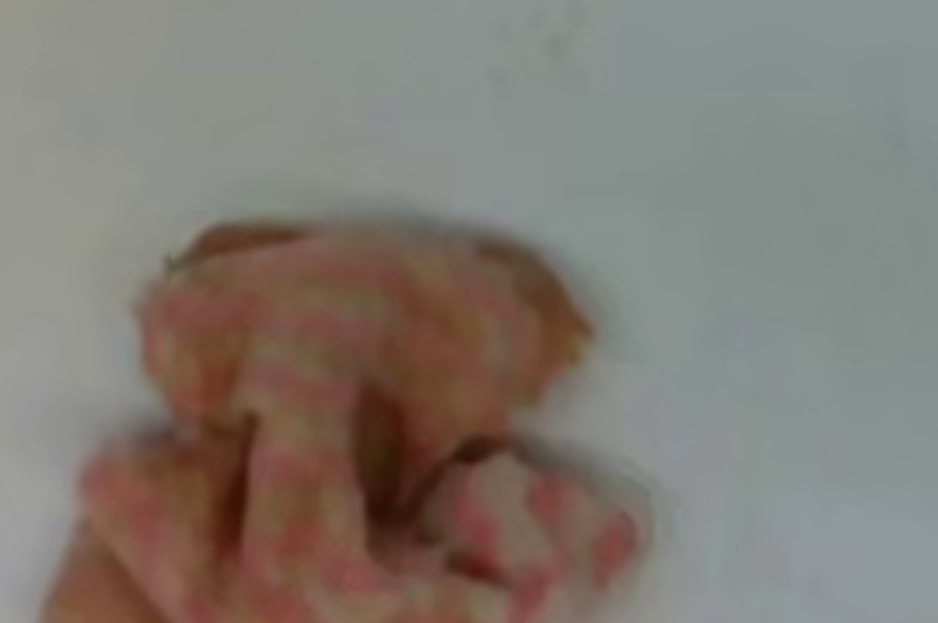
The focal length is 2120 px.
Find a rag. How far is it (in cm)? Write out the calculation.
Position in the image: (341, 467)
Edge pixels: (89, 463), (565, 463)
Size in the image = 565 - 89 = 476 px
Actual size ~ 8.5 cm
Depth = focal length * actual size / size in the image = 2120 * 8.5 / 476 = 37.9 cm
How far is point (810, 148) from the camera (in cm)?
43.2
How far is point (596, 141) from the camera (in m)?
0.429
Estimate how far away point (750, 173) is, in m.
0.428
